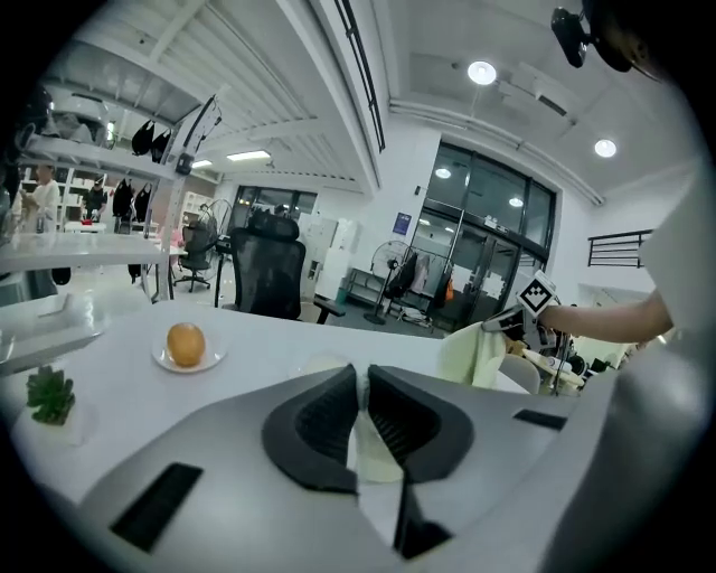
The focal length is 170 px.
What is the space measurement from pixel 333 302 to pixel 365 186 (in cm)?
231.8

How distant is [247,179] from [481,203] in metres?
6.087

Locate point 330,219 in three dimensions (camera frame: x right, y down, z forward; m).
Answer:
(-0.560, -1.310, 3.248)

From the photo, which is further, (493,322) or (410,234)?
(410,234)

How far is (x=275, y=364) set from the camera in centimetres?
30.1

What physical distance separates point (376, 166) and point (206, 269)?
3.420 meters

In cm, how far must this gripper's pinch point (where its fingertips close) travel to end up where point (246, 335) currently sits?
36.7

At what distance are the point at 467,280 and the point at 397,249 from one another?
1.688m

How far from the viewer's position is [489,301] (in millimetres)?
3200

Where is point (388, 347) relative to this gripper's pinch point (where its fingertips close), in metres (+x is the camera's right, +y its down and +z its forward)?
(0.090, 0.149, 0.412)

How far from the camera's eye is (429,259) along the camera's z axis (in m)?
3.228

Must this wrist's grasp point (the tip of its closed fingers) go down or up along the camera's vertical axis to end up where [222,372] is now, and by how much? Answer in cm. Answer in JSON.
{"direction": "down", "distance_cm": 9.7}

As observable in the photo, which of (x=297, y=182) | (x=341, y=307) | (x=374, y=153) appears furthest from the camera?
(x=297, y=182)

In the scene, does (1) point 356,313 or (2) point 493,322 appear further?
(1) point 356,313

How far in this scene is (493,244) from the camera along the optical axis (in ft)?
10.175

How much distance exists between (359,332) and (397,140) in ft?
14.586

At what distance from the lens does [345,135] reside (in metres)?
1.615

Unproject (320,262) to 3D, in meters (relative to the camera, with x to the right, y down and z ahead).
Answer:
(-0.758, -0.449, 3.311)

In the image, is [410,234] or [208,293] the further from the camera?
[410,234]

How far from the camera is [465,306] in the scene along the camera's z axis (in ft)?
10.942

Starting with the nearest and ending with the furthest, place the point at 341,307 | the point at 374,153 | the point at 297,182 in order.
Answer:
the point at 374,153 → the point at 341,307 → the point at 297,182

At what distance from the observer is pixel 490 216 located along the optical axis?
3.077 metres

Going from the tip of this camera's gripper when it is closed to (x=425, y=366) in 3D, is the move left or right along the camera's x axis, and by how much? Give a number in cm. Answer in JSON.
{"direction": "right", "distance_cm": 19.5}

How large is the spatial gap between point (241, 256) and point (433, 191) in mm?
3923

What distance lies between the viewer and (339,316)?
0.969m

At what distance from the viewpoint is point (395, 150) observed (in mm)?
3190

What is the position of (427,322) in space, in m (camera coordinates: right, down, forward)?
(1.424, 0.781, 3.272)
